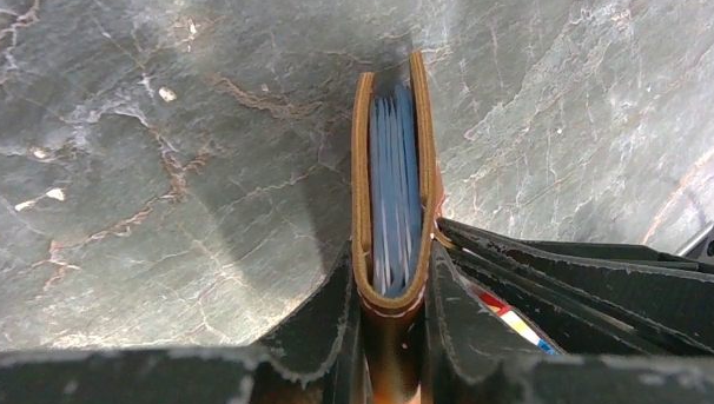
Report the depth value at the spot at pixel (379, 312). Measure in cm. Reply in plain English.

About 9.5cm from the camera.

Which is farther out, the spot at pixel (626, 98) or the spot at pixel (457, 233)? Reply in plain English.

The spot at pixel (626, 98), it's more distant.

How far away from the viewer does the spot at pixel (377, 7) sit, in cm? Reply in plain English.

It's roughly 13.4cm from the lens.

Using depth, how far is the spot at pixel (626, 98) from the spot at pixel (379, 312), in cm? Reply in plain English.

They're about 20.4cm apart.

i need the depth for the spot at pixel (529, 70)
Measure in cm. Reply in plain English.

It's roughly 18.4cm from the lens.

